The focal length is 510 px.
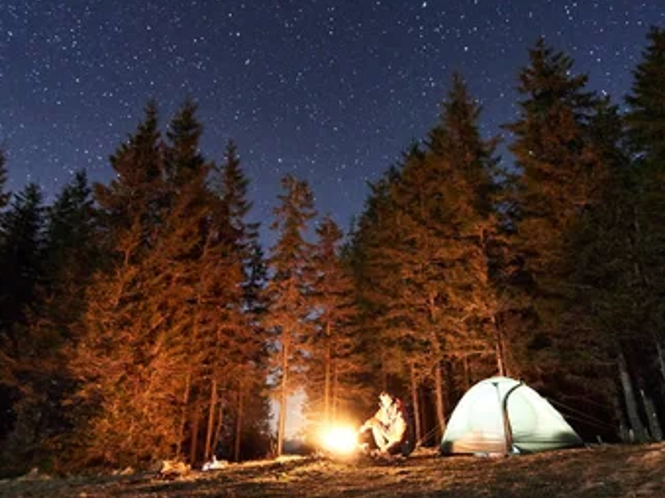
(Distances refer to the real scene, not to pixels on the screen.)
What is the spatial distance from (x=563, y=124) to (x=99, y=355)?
66.0 feet

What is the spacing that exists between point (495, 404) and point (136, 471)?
39.1ft

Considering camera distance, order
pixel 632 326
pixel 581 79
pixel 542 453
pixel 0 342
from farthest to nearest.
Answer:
pixel 0 342 > pixel 581 79 > pixel 632 326 > pixel 542 453

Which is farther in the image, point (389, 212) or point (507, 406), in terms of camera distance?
point (389, 212)

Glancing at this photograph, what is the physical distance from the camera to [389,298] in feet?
86.1

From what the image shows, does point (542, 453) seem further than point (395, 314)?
No

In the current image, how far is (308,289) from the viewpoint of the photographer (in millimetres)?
30271

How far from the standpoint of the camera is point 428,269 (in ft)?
79.0

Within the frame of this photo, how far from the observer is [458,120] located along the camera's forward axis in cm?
2463

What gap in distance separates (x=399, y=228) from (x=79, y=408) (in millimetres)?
16311

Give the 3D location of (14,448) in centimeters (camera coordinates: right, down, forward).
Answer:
(-1373, 851, 2217)

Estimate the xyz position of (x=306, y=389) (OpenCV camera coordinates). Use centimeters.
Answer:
(-163, 848, 3188)

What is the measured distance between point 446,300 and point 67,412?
668 inches

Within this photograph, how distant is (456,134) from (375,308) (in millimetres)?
11323

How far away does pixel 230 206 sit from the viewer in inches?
1192

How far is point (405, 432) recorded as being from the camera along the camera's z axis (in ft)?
58.7

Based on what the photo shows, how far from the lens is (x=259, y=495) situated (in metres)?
11.3

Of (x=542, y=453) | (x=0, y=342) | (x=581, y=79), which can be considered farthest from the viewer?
(x=0, y=342)

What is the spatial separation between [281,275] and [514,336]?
45.9 ft

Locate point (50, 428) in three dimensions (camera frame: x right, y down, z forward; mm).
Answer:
(-12941, 8125, 23484)

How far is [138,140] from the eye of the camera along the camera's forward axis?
23.5 meters

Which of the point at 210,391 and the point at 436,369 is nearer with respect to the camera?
the point at 436,369

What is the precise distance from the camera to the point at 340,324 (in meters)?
32.0
